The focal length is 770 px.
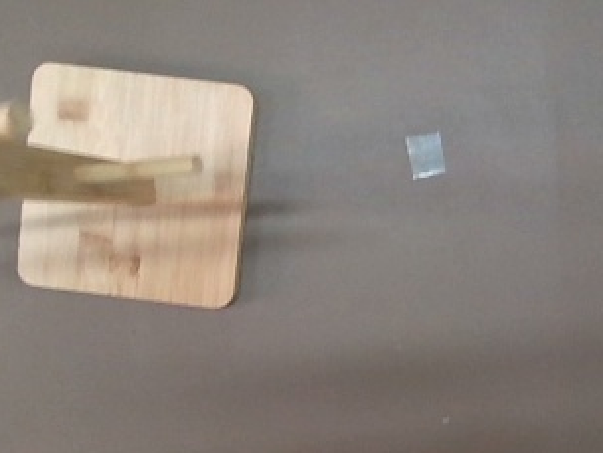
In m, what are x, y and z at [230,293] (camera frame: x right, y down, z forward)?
(-0.050, 0.049, 0.563)

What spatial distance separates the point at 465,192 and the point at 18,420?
376 mm

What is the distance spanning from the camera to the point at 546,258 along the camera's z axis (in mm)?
535

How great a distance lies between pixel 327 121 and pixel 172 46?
12.3cm

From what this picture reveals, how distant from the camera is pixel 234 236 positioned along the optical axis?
56.2 centimetres

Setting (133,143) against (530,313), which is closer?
(530,313)

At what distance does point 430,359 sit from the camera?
548 millimetres

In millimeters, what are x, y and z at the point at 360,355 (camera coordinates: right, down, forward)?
(44, 94, 556)

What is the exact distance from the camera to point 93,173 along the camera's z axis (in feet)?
1.425

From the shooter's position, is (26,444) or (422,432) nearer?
(422,432)

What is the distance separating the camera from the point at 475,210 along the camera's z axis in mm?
543

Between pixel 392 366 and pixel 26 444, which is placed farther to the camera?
pixel 26 444

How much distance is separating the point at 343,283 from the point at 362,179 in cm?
7.7

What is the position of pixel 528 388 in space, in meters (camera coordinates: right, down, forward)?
(0.166, 0.118, 0.537)

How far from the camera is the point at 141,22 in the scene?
0.579 meters

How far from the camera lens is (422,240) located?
0.549 m

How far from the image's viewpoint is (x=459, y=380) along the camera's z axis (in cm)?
54.5

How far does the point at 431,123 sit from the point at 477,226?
0.263 ft

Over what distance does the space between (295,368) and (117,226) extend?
0.165m

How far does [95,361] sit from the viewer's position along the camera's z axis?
1.926ft

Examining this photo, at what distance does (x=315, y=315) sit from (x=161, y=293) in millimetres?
113
